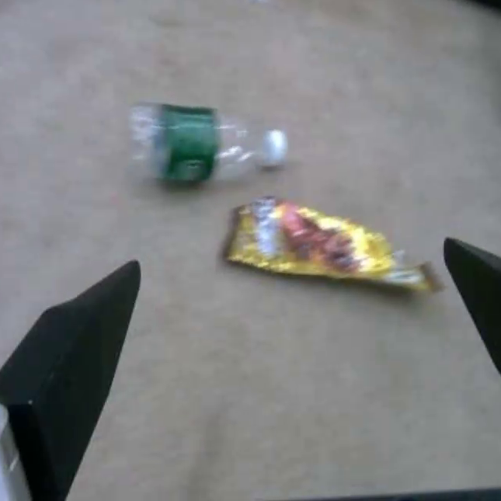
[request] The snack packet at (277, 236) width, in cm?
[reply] 6.0 centimetres wide.
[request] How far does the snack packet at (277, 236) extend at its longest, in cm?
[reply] 20.4 centimetres or so.
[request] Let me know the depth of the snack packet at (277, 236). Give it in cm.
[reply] 37.9 centimetres, roughly.
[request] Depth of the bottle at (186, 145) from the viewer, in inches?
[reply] Depth: 14.8 inches.
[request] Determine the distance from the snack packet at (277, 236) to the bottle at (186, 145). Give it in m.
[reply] I get 0.112 metres.
